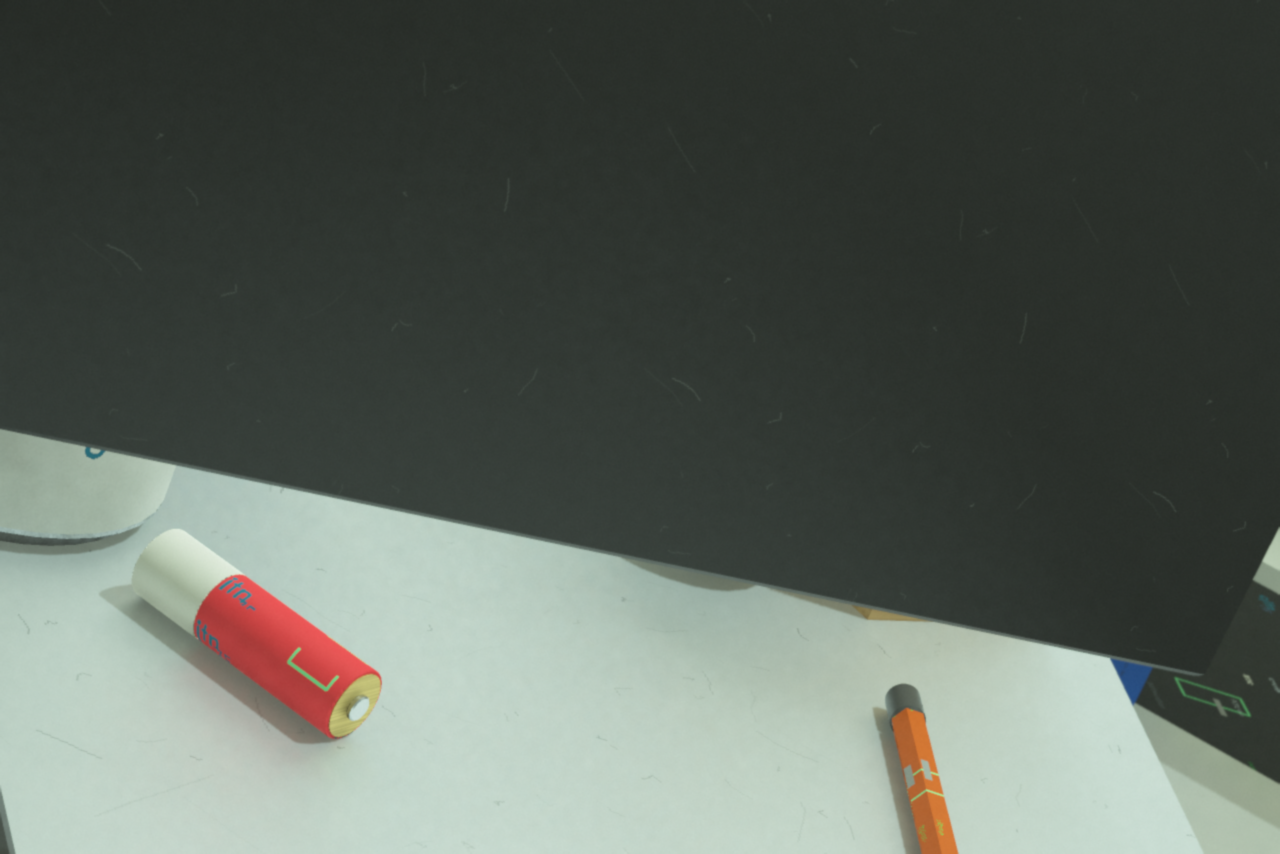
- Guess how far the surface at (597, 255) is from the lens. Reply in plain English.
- The surface at (597, 255) has a depth from the camera of 17.1in.
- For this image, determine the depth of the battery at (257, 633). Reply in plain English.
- The battery at (257, 633) appears at a camera distance of 21.6in.
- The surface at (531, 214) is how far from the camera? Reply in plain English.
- Along the camera's viewing axis, the surface at (531, 214) is 16.8in out.
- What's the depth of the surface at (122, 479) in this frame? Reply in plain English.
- From the lens, the surface at (122, 479) is about 22.5in away.
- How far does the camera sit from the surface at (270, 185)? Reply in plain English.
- The surface at (270, 185) is at a depth of 16.3in.
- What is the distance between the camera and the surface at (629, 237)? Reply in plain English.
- Relative to the camera, the surface at (629, 237) sits at a depth of 17.1in.
